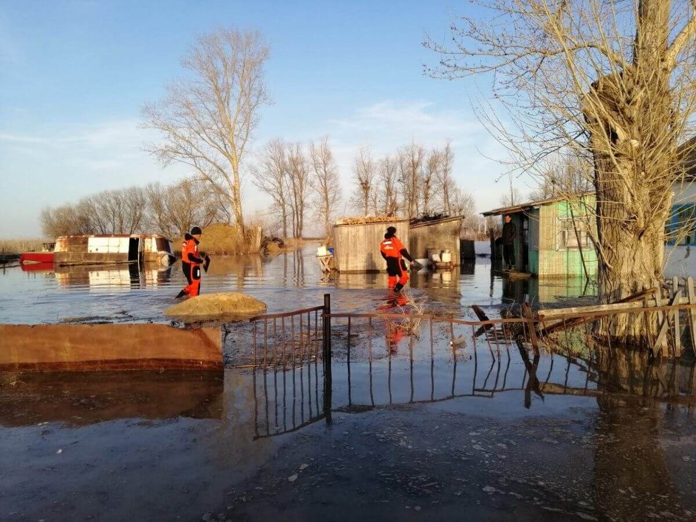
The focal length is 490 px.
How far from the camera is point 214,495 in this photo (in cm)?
340

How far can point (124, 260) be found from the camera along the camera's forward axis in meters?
34.1

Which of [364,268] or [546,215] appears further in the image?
[364,268]

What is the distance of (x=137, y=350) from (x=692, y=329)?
23.9ft

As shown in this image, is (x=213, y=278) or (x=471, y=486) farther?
(x=213, y=278)

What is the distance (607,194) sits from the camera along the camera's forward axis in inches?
295

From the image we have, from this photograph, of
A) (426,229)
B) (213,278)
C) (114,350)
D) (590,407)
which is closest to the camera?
(590,407)

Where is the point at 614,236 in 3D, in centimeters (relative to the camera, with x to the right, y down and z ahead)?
(401, -36, 743)

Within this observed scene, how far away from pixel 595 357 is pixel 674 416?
2206 millimetres

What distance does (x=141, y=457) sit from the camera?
13.0 ft

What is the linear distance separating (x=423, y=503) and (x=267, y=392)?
2.66 m

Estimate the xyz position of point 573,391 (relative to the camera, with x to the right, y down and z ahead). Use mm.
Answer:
(2505, 1448, 5492)

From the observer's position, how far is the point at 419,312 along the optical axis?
9242 mm

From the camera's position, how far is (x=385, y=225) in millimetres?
22062

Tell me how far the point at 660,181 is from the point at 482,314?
310 cm

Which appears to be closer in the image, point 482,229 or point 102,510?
point 102,510

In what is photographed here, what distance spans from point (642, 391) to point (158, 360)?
5.69 meters

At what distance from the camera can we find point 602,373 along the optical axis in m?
6.14

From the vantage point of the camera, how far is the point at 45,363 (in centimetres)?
617

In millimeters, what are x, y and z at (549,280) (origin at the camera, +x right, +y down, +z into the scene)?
(7261, 700, 17797)

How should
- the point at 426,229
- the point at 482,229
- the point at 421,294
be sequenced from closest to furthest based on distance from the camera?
the point at 421,294 < the point at 426,229 < the point at 482,229

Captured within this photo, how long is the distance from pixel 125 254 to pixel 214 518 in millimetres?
34137

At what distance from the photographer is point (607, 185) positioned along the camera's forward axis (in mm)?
7480
